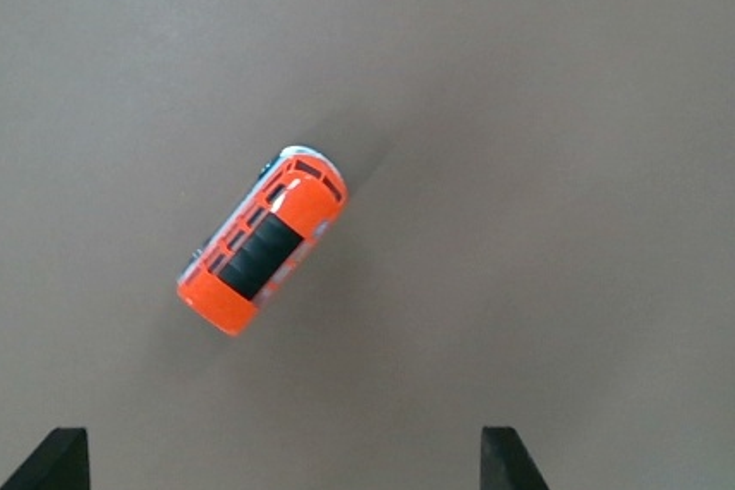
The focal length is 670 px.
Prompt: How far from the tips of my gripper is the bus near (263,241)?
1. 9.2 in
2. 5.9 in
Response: 1

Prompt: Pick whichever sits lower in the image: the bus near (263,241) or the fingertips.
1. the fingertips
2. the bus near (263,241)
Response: 1

